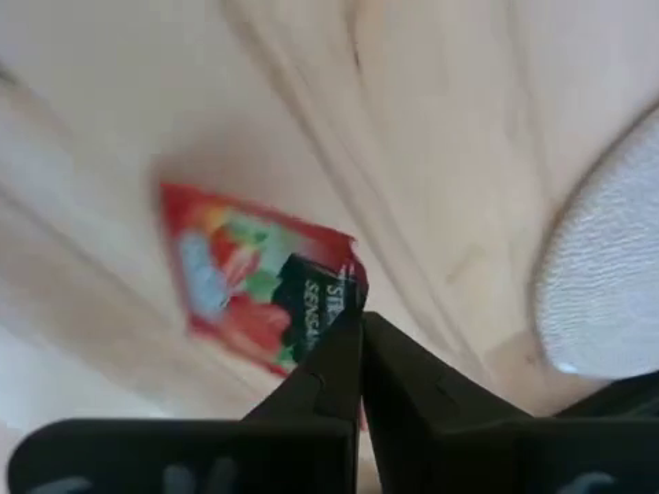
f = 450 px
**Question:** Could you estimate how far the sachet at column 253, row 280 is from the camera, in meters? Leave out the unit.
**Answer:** 0.150

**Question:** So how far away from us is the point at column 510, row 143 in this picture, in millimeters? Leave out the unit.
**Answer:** 160

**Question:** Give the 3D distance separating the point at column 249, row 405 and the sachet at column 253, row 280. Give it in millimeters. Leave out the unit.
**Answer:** 82

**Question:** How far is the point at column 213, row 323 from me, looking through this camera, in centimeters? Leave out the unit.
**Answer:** 16.3

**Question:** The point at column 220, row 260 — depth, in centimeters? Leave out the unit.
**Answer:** 14.6

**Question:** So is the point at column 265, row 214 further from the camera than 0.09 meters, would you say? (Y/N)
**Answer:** Y

